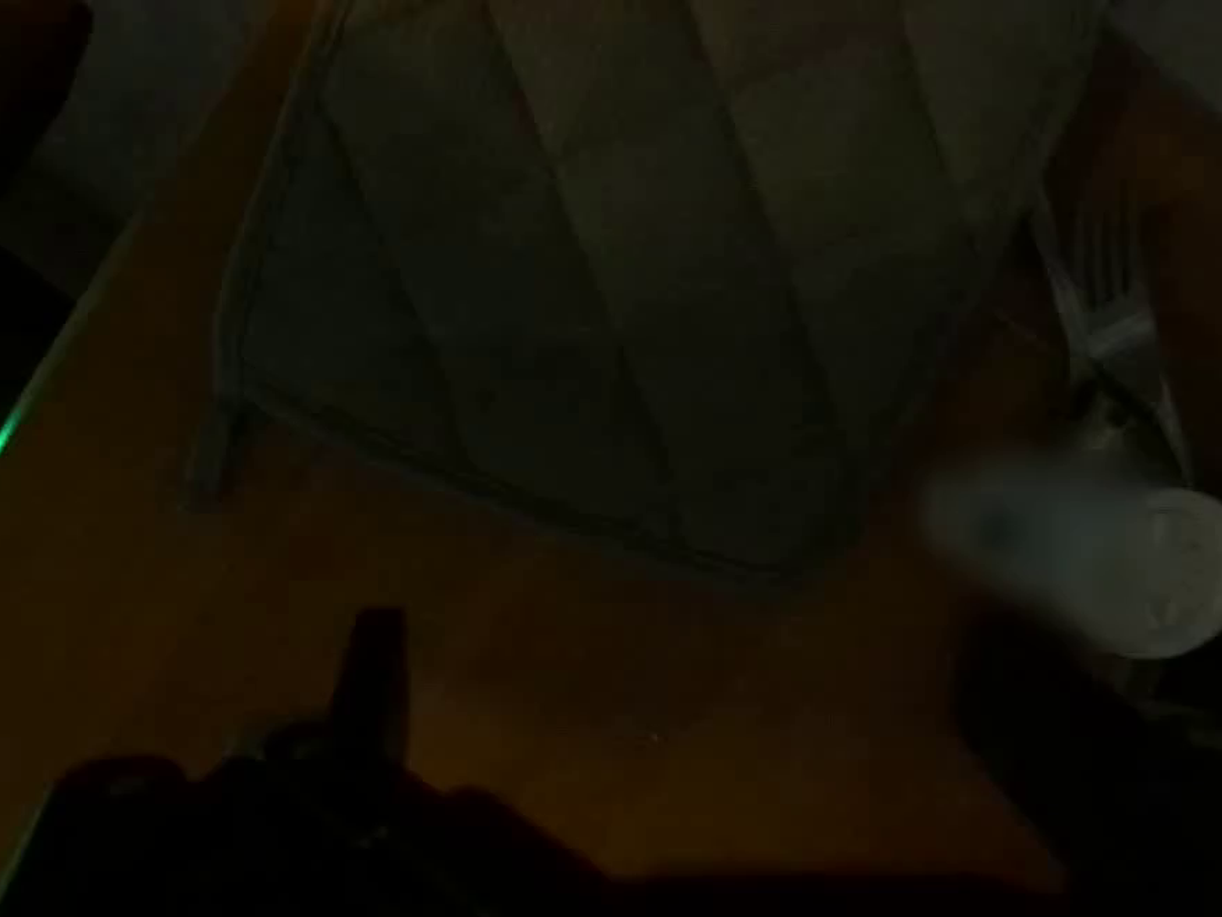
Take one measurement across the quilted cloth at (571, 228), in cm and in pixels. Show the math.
Physical size ≈ 21.8 cm
Endpoints: (264, 176), (974, 297)
Size in pixels = √((974 − 264)² + (297 − 176)²) = 720 px
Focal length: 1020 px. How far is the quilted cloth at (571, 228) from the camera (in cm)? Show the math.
Distance = focal length × physical size / size in pixels = 1020 × 21.8 / 720 = 30.9 cm
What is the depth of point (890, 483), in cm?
32.6
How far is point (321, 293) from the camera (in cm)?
31.1
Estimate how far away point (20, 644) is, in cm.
32.8
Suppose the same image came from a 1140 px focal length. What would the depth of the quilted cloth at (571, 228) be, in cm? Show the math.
Distance = focal length × physical size / size in pixels = 1140 × 21.8 / 720 = 34.5 cm
